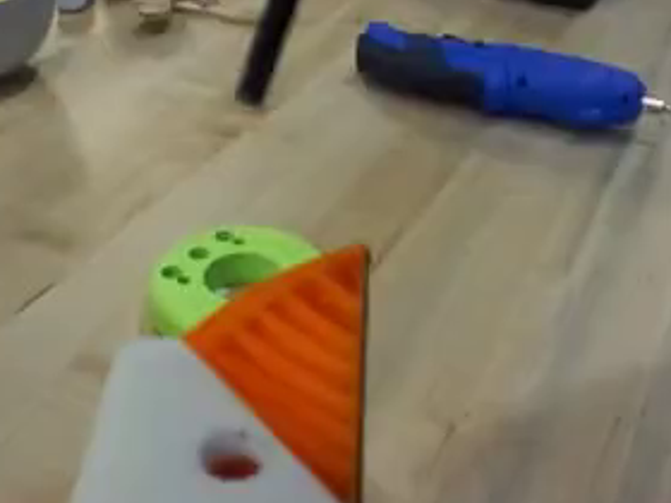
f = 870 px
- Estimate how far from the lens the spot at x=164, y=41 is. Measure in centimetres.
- 68.3 cm.
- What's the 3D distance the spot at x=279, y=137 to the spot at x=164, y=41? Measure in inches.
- Roughly 6.9 in in a straight line.
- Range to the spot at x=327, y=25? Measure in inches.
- Close to 28.5 in.
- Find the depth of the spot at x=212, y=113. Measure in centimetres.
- 59.1 cm.
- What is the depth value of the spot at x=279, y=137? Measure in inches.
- About 22.4 in from the camera.
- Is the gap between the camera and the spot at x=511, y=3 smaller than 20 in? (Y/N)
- N.
